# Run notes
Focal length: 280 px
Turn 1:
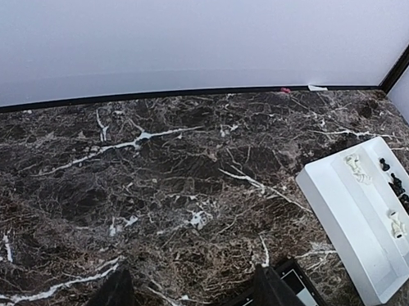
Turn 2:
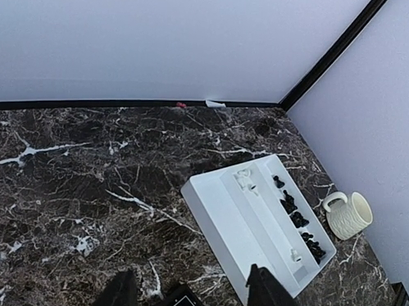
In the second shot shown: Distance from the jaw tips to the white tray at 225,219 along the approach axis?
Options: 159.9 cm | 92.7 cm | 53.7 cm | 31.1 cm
31.1 cm
